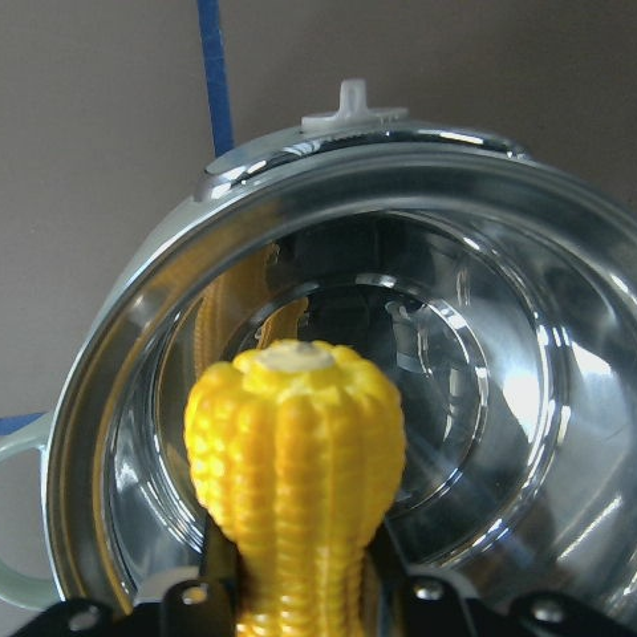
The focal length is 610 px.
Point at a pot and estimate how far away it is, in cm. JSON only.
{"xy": [534, 282], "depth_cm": 25.7}
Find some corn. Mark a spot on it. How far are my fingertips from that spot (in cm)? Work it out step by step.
Where the fingertips would meet: at (291, 541), depth ≈ 16.0 cm
Corn: at (295, 438), depth ≈ 12.7 cm
Ahead = object depth - fingertip depth = 12.7 - 16.0 = -3.3 cm
Right of the fingertips ≈ -0.2 cm
Down from the fingertips ≈ -3.3 cm
Distance = sqrt(ahead^2 + right^2 + down^2) = sqrt((-3.3)^2 + (-0.2)^2 + (-3.3)^2) = 4.7 cm
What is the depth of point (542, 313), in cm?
26.5
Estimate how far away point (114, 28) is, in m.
0.29
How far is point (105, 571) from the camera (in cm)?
21.7
